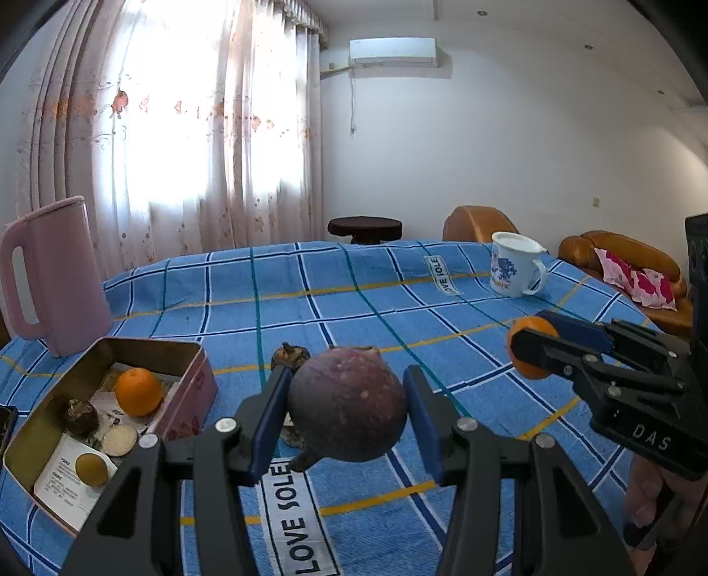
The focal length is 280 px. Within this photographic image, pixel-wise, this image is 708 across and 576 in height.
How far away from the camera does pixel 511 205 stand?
7.213 feet

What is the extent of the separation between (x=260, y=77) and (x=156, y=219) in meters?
1.183

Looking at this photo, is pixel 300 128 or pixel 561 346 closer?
pixel 561 346

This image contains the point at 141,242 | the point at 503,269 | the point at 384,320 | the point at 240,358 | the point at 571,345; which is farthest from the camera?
the point at 141,242

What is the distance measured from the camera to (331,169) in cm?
249.0

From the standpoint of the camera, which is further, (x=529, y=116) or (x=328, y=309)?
(x=529, y=116)

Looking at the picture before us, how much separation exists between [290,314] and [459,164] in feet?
7.938

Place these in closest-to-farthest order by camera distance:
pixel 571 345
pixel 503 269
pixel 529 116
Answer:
1. pixel 571 345
2. pixel 503 269
3. pixel 529 116

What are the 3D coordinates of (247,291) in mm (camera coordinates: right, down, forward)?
(-162, 4, 398)

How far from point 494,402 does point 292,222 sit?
2098mm

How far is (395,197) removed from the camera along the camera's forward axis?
246.5 centimetres

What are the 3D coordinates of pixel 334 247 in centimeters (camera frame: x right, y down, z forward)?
(-3.3, -6.9, 46.1)

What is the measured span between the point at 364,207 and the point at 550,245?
1923 mm

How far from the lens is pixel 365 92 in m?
2.149

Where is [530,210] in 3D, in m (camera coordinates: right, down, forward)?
(1.695, -0.760, 2.173)

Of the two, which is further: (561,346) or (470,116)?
(470,116)

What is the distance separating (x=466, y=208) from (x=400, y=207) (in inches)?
41.98

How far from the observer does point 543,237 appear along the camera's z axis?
7.266 feet

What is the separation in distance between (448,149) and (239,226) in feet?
6.252

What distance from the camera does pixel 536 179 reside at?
6.795ft

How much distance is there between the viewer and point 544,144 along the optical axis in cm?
192.7

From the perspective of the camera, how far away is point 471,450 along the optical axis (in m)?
0.062

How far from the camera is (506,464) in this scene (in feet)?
0.193
